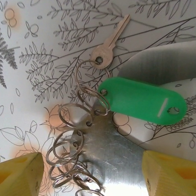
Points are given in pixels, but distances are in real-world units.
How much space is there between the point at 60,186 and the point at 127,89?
9.5cm

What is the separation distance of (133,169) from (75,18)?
0.342ft

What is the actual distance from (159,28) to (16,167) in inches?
3.98

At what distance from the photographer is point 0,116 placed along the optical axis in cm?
13.1

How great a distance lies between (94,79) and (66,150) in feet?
0.19

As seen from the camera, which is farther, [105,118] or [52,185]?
[52,185]

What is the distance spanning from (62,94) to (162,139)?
7.1 centimetres

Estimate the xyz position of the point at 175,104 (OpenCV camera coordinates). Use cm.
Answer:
(4.1, 0.4, 8.7)

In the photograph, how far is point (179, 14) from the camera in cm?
8.5

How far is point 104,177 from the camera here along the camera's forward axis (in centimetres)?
11.2

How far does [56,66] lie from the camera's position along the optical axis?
10.9 centimetres

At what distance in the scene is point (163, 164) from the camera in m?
0.07

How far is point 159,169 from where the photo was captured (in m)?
0.07

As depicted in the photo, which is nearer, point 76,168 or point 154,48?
point 154,48

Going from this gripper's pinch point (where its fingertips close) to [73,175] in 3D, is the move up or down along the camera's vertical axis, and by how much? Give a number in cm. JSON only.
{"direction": "down", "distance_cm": 2.2}

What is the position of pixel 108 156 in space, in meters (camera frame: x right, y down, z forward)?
(0.007, 0.040, 0.109)

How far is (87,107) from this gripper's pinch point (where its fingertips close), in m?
0.03

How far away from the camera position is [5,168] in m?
0.07

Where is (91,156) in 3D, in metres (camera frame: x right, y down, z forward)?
(-0.005, 0.041, 0.112)

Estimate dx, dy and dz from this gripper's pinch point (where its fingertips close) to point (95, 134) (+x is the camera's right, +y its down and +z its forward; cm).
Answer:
(0.1, -1.0, 1.6)

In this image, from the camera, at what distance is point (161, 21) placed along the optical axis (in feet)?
0.29

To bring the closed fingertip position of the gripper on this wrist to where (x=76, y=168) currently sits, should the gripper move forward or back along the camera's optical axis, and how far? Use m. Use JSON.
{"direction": "forward", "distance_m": 0.025}

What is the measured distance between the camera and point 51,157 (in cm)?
12.3
